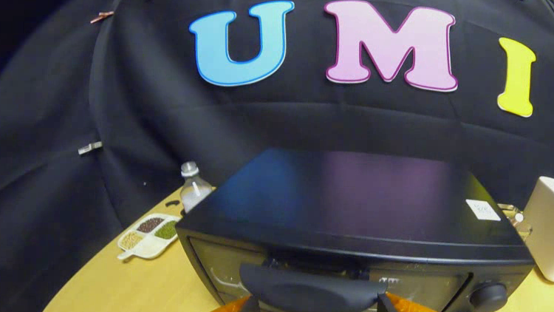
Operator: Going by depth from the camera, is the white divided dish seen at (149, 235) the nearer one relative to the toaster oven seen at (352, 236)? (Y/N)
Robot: N
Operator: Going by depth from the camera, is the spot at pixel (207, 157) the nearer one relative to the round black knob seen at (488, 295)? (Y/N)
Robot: N
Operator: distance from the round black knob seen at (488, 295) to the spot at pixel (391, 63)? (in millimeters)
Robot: Somewhere around 660 millimeters.
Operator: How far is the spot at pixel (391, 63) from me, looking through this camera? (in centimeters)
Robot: The camera is 58 centimeters from the spot at pixel (391, 63).
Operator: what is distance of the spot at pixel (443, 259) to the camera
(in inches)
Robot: I'd say 5 inches.
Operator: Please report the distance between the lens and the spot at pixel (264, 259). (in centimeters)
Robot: Depth: 16 centimeters.
